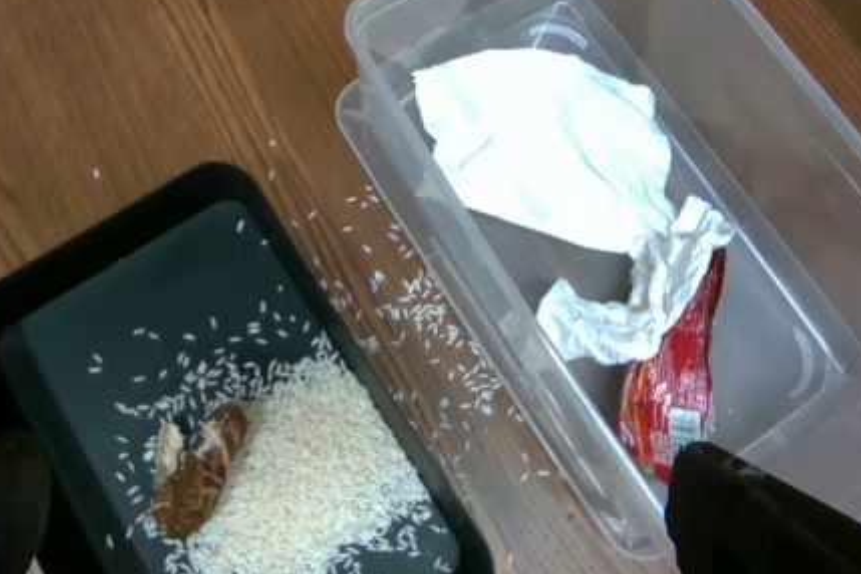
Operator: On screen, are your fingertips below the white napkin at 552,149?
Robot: Yes.
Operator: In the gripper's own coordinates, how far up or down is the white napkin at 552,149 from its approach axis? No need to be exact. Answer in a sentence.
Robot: The up/down move of the end effector in its own frame that lines it up with the white napkin at 552,149 is 5 cm down.
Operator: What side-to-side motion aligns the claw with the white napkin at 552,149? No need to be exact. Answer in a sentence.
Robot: In the left-right direction, the white napkin at 552,149 is displaced from the claw by 11 cm right.
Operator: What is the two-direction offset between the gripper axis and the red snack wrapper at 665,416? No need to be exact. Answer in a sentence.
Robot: To line the gripper up with the red snack wrapper at 665,416 in its own frame, it should move 16 cm right and 16 cm down.
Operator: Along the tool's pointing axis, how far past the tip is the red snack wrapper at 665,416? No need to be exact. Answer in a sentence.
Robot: The along-axis distance from the fingertips to the red snack wrapper at 665,416 works out to 20 cm.
